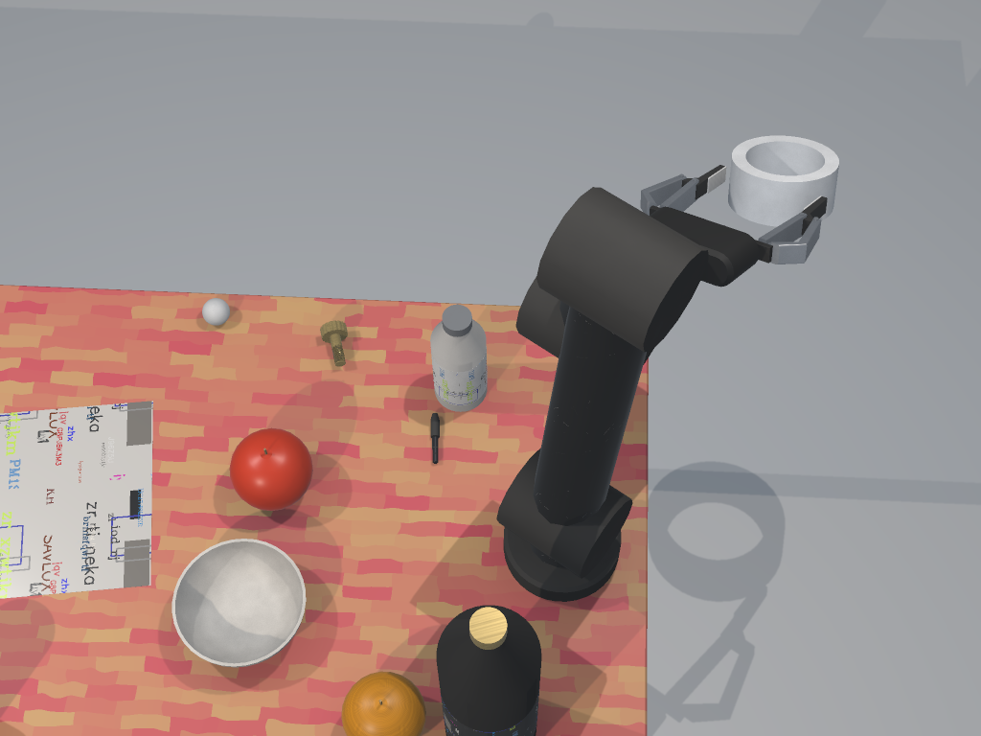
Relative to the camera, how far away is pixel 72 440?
163.6 cm

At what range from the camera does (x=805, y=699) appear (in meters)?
2.114

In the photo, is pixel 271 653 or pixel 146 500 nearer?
pixel 271 653

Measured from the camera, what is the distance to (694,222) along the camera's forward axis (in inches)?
55.04

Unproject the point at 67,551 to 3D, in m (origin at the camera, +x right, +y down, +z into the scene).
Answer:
(-0.433, 0.188, 1.577)

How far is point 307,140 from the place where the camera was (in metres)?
2.561

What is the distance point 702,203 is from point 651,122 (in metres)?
0.180

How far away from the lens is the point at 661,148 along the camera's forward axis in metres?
2.548

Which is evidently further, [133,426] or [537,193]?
[537,193]

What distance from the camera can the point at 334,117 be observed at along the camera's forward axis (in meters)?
2.582

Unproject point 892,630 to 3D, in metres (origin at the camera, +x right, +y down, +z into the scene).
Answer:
(0.564, 0.367, 2.159)

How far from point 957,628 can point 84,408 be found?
124.5 centimetres

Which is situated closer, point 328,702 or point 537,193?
point 328,702

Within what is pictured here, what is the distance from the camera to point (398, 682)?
1.444 meters

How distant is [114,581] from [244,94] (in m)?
1.246

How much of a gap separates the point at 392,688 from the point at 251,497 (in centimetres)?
25.1

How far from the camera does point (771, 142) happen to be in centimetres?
152.3
